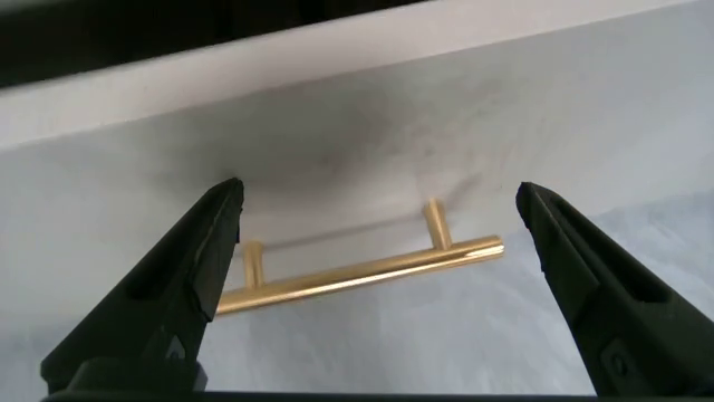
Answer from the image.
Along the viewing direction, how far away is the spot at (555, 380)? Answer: From the lens, the spot at (555, 380) is about 0.564 m away.
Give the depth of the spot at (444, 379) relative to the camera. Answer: The depth of the spot at (444, 379) is 0.571 m.
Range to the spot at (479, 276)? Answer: From the viewpoint of this photo, the spot at (479, 276) is 0.622 m away.
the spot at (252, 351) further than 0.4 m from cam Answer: yes
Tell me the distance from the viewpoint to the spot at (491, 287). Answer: Looking through the camera, the spot at (491, 287) is about 0.615 m away.
